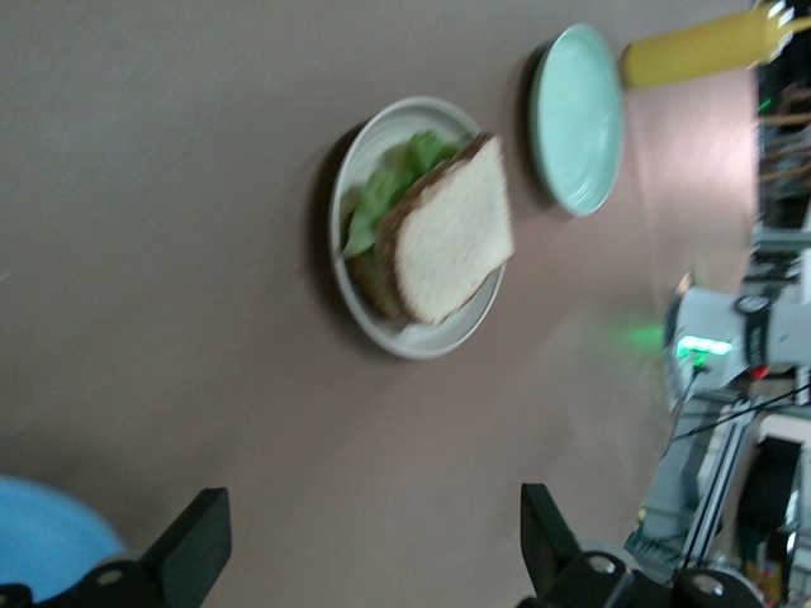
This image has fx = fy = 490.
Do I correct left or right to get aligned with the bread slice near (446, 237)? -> right
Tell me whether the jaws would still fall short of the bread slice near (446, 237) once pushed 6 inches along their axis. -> Yes
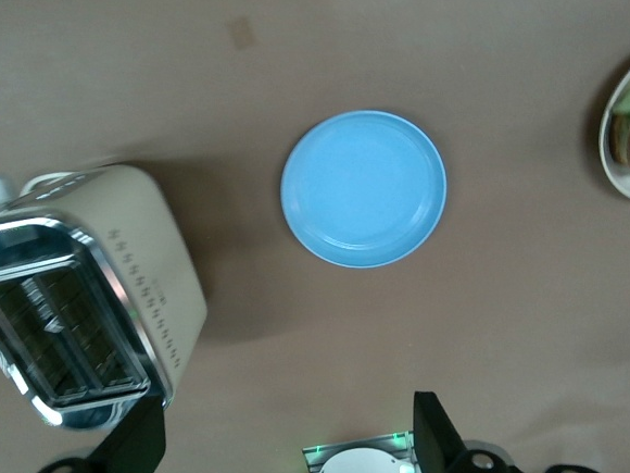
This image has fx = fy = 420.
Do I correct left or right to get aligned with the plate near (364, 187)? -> right
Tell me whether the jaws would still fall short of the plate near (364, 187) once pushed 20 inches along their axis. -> No
